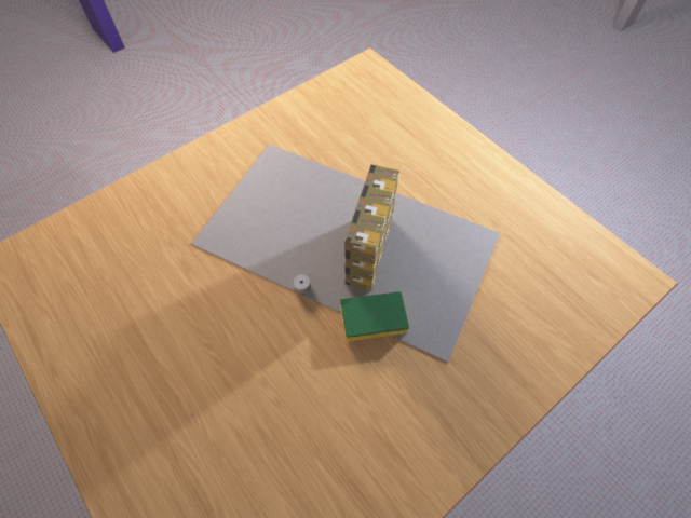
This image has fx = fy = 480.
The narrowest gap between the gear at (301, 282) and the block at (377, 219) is 2.6in.
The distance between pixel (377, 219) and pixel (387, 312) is 6.8in.
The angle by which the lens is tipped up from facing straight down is 31 deg.
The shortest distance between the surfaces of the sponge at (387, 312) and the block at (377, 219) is 0.8in.
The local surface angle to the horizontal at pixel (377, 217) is 1 deg.
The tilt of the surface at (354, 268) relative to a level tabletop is 90 deg.
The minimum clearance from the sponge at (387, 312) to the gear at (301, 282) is 2.7in.
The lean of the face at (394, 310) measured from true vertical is 90 deg.
